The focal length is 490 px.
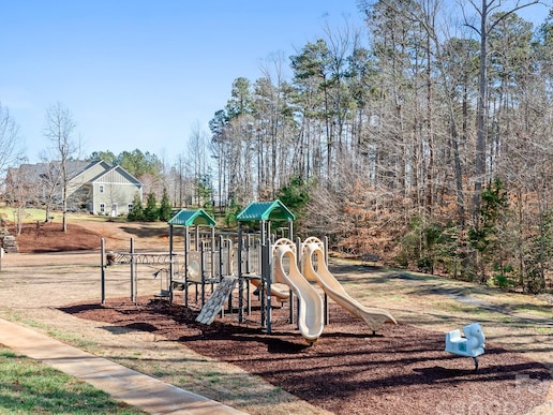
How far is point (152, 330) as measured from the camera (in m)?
10.2

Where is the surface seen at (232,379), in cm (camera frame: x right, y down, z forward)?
(-65, 253, 716)

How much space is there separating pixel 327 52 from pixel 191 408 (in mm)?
34374

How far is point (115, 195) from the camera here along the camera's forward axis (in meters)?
53.9

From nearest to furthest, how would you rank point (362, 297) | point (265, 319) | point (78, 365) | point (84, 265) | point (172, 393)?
point (172, 393) < point (78, 365) < point (265, 319) < point (362, 297) < point (84, 265)

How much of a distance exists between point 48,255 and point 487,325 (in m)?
23.9

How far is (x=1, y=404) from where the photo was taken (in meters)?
5.52

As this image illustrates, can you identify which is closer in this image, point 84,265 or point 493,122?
point 84,265

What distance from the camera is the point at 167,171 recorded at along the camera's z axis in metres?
79.3

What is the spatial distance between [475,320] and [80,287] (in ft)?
39.6

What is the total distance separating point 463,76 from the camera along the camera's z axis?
26982mm

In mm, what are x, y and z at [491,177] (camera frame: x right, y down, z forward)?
(8916, -1244, 20044)

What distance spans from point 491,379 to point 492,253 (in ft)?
37.4

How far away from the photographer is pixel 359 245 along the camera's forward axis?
2569 centimetres

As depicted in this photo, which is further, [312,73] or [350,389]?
[312,73]

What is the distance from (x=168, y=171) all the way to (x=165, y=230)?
39.9 m

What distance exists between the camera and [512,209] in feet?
56.3

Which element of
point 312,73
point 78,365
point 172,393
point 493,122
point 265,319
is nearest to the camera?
point 172,393

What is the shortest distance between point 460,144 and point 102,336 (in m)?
21.1

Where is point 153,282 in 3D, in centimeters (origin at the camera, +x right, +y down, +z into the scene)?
(-442, 270, 1754)

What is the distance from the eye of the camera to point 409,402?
6231 mm

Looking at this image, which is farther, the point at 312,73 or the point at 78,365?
the point at 312,73

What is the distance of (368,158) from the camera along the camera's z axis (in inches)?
1225
